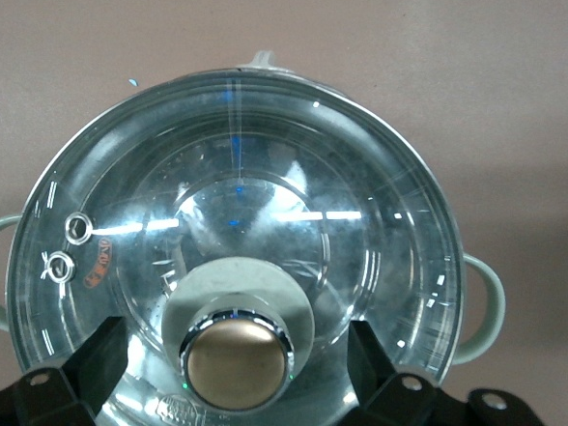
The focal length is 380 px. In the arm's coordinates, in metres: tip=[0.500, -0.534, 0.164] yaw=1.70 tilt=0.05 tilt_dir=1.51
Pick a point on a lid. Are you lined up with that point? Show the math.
Lid: pixel (255, 167)
Where the gripper would land: (238, 339)
Gap right in the picture ≈ 0.010 m
Gap up in the picture ≈ 0.075 m
Picture right, in the arm's axes = (cos(yaw), sin(yaw)) = (cos(1.70), sin(1.70)) = (-0.129, 0.992)
Picture up, in the arm's axes = (-sin(yaw), cos(yaw)) = (-0.992, -0.129)
Move = gap right × picture right + gap up × picture up = 0.010 × (-0.129, 0.992) + 0.075 × (-0.992, -0.129) = (-0.076, 0.000) m
New position = tip + move = (0.500, -0.534) + (-0.076, 0.000) = (0.424, -0.534) m
Distance to move = √((-0.076)² + 0.000²) = 0.076 m
Lined up (within 0.02 m)? 0.076 ≥ 0.02, so no
